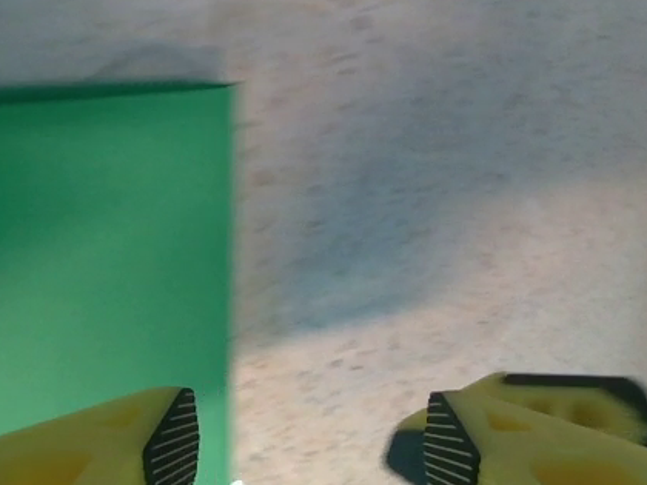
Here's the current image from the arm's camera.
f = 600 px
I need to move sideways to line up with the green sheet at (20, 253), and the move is 6.0 cm to the left.
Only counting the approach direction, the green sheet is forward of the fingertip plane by 3.5 cm.
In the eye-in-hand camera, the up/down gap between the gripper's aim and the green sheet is 0.7 cm up.
